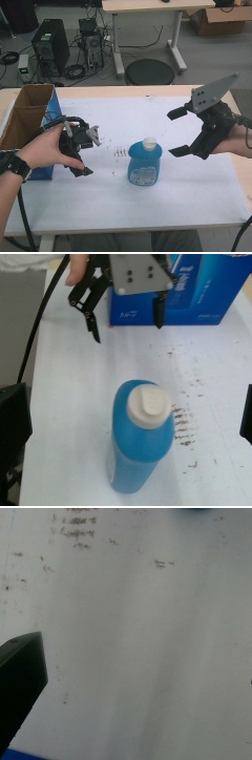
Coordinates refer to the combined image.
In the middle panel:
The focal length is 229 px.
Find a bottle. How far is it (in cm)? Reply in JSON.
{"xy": [139, 438], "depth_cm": 17.2}
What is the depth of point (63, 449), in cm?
33.2
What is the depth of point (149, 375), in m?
0.417
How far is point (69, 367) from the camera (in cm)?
41.6
